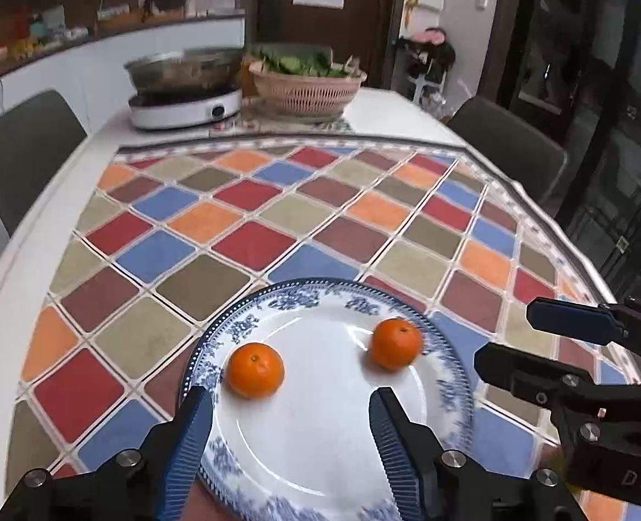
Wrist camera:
Relative to the camera, the surface at (367,447) sits at a depth of 20.6 cm.
The Euclidean distance from the surface at (84,465) to the surface at (113,97) measures 188.1 cm.
Along the camera's viewing axis, the surface at (339,375) is 24.7 cm out.
By my estimate, the surface at (84,465) is 16.2 cm from the camera.
